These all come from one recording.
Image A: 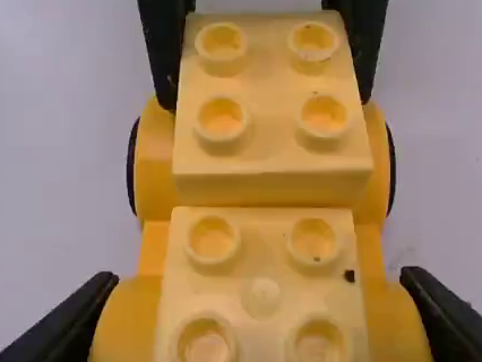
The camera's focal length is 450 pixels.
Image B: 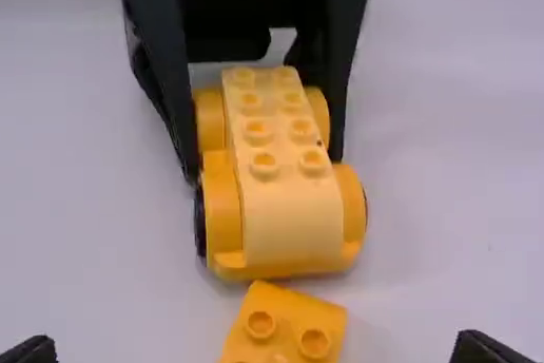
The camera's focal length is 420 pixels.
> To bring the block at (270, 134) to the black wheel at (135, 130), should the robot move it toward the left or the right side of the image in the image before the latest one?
Left
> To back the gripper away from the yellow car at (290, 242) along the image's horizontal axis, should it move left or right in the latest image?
Left
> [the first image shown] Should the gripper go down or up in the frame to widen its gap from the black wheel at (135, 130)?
Down
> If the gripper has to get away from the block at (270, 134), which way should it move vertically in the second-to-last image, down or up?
Down
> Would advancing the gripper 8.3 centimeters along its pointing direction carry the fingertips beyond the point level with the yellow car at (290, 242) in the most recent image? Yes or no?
Yes
